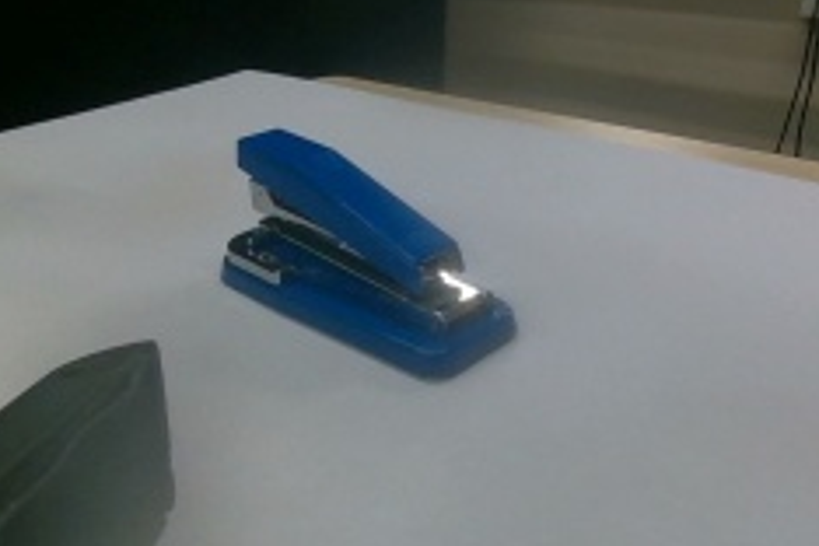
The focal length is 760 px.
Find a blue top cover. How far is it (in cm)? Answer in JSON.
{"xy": [323, 190], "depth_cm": 29.0}
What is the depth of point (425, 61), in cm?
140.3
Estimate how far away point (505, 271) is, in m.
0.34
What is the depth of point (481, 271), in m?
0.34
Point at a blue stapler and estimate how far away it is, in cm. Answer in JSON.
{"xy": [344, 260], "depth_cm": 29.7}
